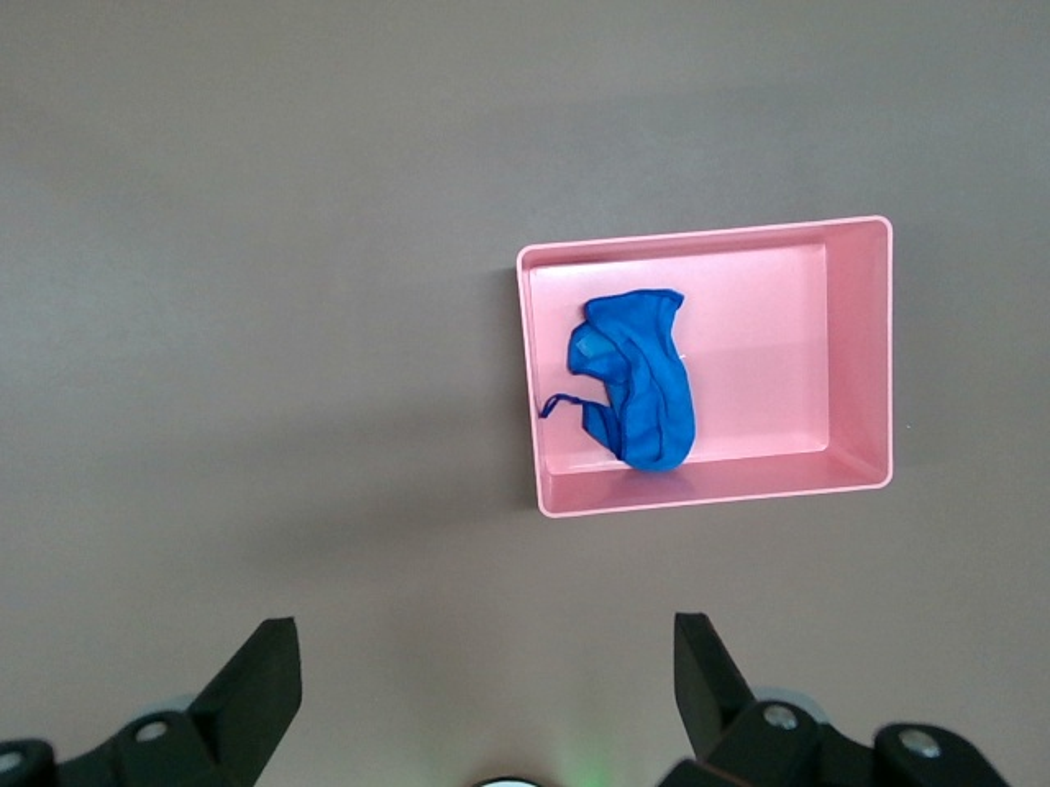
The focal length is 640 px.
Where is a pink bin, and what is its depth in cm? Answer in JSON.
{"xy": [785, 318], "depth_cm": 64.7}
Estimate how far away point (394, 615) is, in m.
0.693
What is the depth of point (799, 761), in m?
0.094
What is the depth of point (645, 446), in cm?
63.6
